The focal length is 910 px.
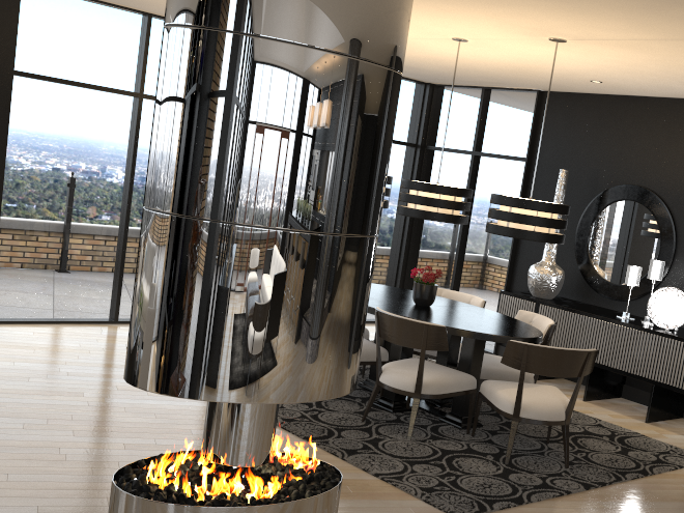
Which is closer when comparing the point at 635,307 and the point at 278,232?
the point at 278,232

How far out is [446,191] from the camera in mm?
6519

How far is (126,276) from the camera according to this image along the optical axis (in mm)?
8428

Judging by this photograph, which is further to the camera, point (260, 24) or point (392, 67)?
point (392, 67)

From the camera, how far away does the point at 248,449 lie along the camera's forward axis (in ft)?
10.8

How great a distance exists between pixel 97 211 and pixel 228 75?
5.52 metres

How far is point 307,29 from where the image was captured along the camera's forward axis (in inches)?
117

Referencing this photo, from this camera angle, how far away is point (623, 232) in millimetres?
8250

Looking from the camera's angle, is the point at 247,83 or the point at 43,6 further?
the point at 43,6

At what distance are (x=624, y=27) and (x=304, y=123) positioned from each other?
294 cm

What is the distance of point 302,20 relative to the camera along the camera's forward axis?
9.68ft

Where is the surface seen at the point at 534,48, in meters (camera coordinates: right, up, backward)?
(1.37, 1.49, -6.51)

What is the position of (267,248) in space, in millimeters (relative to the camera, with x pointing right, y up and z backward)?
(-240, 26, -3019)

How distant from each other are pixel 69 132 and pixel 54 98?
29 cm

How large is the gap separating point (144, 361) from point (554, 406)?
3407 millimetres

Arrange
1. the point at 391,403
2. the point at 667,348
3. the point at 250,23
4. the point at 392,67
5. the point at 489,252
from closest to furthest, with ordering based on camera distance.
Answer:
the point at 250,23 < the point at 392,67 < the point at 391,403 < the point at 667,348 < the point at 489,252

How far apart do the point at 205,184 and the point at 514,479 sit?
3243 mm

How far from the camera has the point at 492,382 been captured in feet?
19.8

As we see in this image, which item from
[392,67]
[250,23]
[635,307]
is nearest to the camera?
[250,23]

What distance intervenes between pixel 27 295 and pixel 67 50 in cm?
206

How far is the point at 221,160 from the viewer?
2956 mm

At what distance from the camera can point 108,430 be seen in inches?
212

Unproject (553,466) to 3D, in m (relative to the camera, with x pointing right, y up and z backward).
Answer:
(1.36, -1.35, -5.75)
